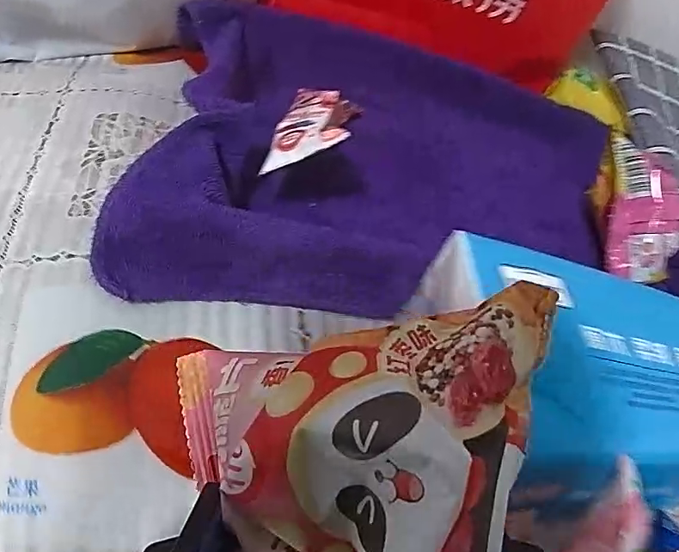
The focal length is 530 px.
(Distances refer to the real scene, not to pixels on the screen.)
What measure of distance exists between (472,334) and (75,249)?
163 millimetres

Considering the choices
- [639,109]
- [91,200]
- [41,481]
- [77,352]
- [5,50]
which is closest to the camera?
[41,481]

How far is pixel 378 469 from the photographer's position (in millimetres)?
82

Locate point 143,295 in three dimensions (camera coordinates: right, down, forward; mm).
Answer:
(-72, 6, 185)

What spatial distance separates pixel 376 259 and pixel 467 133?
19.1 cm

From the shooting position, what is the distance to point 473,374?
0.292 ft

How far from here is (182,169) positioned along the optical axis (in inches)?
7.34

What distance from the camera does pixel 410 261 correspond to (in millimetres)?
199

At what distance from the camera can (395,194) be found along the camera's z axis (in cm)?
27.5

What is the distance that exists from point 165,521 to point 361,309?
112 mm

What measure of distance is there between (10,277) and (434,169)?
9.02 inches

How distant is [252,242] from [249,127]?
0.061 m

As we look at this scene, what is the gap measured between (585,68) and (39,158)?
42.9 cm

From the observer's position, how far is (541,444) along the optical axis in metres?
0.136

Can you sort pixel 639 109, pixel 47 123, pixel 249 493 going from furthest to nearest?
pixel 639 109 → pixel 47 123 → pixel 249 493

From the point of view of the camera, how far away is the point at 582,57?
0.436 meters

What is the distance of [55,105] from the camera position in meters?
0.246

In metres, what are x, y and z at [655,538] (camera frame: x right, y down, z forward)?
(0.140, 0.109, 0.180)

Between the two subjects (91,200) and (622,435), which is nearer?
(622,435)

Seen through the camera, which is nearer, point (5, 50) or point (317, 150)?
point (317, 150)

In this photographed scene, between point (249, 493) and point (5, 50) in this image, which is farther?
point (5, 50)

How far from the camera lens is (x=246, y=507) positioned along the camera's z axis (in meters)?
0.092

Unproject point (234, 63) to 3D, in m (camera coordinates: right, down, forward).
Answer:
(-0.055, -0.114, 0.261)
